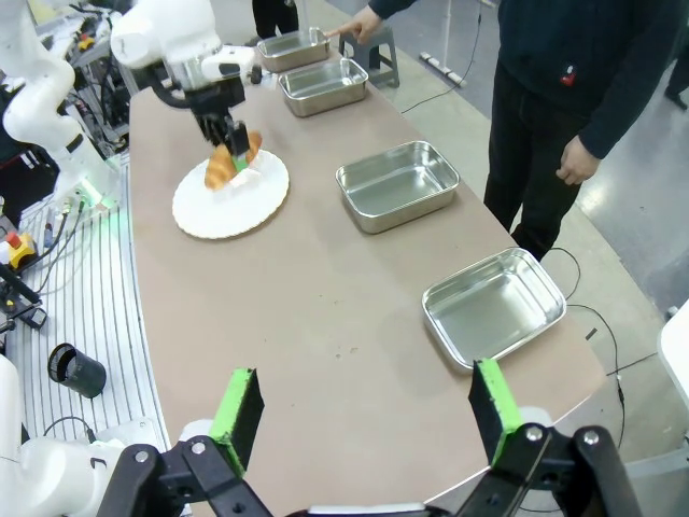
depth reading for the surface at [506, 158]: 105.8cm
depth reading for the surface at [607, 291]: 145.2cm
depth reading for the surface at [73, 282]: 79.1cm
